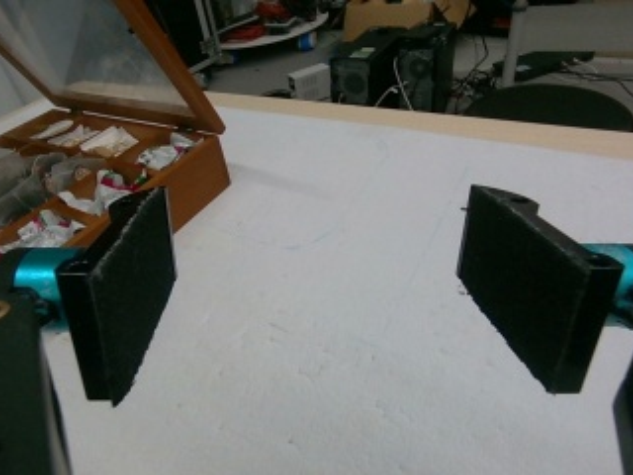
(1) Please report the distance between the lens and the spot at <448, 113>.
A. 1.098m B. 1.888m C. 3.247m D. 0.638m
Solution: B. 1.888m
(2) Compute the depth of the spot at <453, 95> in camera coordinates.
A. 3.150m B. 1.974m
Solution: B. 1.974m
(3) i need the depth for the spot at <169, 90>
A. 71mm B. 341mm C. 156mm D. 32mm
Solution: B. 341mm
